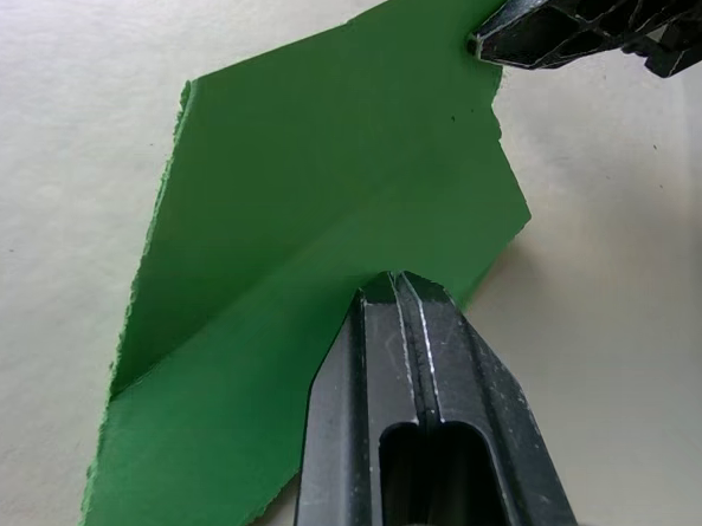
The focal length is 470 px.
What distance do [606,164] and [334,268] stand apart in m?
0.135

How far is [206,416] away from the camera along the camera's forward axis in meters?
0.079

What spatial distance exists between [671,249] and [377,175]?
120 mm

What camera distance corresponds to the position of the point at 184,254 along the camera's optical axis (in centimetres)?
7.8

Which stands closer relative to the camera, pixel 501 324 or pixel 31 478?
pixel 31 478

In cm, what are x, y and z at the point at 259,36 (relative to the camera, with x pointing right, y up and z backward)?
(-3.0, 7.6, -15.5)

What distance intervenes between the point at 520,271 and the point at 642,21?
69 millimetres

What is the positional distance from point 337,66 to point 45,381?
7.9 centimetres

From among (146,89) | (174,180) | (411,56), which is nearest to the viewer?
(174,180)

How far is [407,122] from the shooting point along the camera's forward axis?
106mm

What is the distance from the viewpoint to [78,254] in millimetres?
98

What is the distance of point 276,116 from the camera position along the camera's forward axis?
8.2cm

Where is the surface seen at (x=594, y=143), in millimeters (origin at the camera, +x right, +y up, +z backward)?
(97, 48, -182)

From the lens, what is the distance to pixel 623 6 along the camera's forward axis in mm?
106

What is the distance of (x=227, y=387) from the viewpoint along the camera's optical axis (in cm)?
8.2

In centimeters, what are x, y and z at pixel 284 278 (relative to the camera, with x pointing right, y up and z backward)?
(-1.3, -0.3, -9.1)

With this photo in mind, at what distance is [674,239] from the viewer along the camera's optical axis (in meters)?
0.162

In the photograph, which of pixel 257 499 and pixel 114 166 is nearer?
pixel 257 499

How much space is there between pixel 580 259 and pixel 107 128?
139 millimetres

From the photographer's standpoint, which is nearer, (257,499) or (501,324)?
(257,499)

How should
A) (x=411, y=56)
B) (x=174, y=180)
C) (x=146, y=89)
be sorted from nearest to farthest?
(x=174, y=180) < (x=411, y=56) < (x=146, y=89)

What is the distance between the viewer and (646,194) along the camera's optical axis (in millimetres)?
173

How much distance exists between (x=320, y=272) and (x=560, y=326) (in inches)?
2.85
